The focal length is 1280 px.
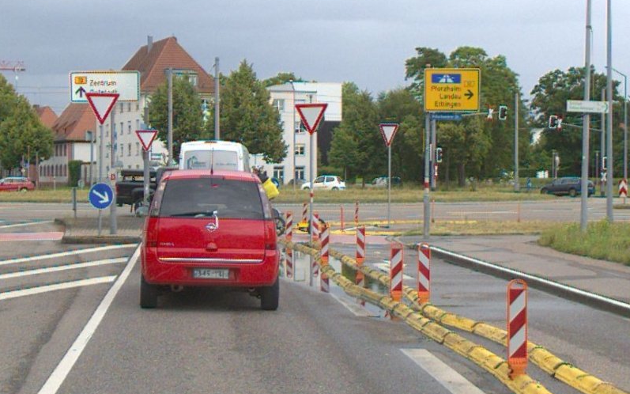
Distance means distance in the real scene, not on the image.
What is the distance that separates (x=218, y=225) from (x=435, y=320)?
9.59ft

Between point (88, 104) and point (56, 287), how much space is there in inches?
483

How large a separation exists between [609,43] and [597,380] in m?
34.0

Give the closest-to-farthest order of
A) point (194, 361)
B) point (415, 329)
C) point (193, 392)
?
point (193, 392)
point (194, 361)
point (415, 329)

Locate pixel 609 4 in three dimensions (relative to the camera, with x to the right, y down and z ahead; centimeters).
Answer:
(961, -600, 4212)

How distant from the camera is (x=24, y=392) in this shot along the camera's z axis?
9.04 meters

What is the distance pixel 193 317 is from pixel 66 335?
208cm

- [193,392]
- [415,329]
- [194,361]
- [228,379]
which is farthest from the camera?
[415,329]

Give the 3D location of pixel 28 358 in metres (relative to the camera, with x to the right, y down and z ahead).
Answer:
(-2.42, 1.30, 10.67)

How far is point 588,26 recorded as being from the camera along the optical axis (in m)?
29.9

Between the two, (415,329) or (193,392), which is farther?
(415,329)

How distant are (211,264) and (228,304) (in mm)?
952

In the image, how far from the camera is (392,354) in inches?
445

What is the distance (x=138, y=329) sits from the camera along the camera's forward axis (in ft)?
41.8

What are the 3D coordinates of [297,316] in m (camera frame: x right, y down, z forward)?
(-0.20, 1.28, 14.47)

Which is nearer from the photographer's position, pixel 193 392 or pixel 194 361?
pixel 193 392

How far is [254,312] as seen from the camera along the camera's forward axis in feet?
48.6

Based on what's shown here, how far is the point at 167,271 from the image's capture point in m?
14.8

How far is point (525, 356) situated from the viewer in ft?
37.3

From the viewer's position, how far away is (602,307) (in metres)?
16.3

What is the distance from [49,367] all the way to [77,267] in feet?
38.1

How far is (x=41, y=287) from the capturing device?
1766cm
